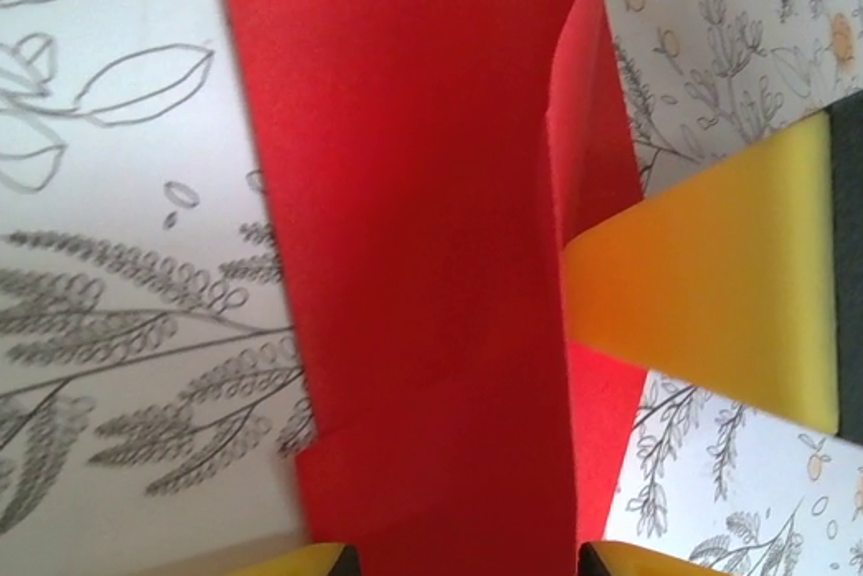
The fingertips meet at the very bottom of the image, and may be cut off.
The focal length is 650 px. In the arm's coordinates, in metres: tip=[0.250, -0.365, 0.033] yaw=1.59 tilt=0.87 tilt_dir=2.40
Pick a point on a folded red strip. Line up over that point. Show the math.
Folded red strip: at (421, 268)
Where the gripper would land: (436, 560)
Gap right in the image ≈ -0.002 m
Gap up in the image ≈ 0.046 m
Image right, in the arm's axes = (cos(yaw), sin(yaw)) = (cos(1.59), sin(1.59)) = (-0.019, 1.000)
Image up, in the arm's axes = (-sin(yaw), cos(yaw)) = (-1.000, -0.019)
Move = gap right × image right + gap up × image up = -0.002 × (-0.019, 1.000) + 0.046 × (-1.000, -0.019) = (-0.046, -0.003) m
New position = tip + move = (0.250, -0.365) + (-0.046, -0.003) = (0.204, -0.368) m
Distance to move = √((-0.046)² + (-0.003)²) = 0.046 m
Lined up to begin with (within 0.02 m)? 0.046 ≥ 0.02, so no
